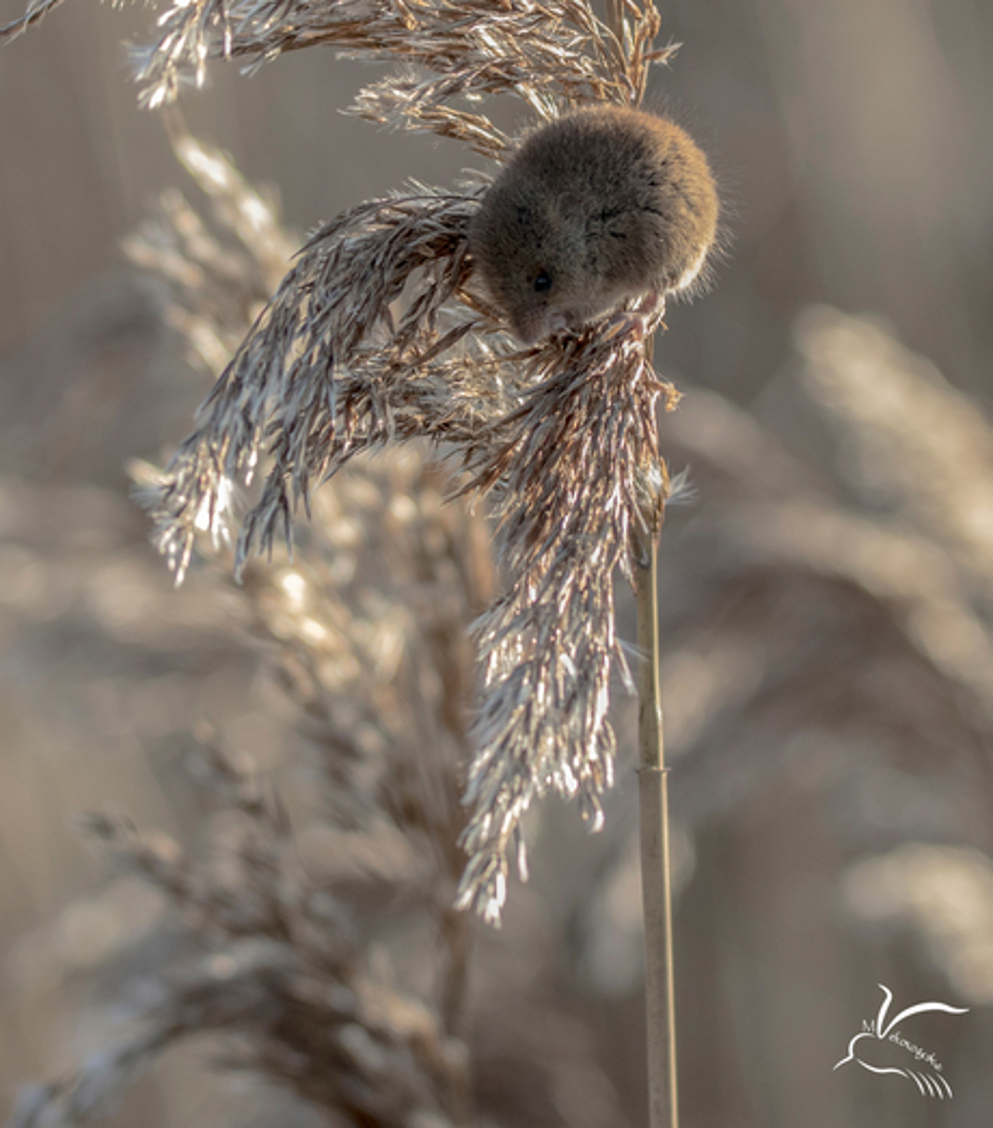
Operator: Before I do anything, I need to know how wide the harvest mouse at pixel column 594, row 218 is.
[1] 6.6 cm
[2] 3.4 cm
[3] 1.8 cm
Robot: 2
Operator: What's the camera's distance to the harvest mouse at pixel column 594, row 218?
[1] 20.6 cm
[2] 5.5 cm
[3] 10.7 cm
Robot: 1
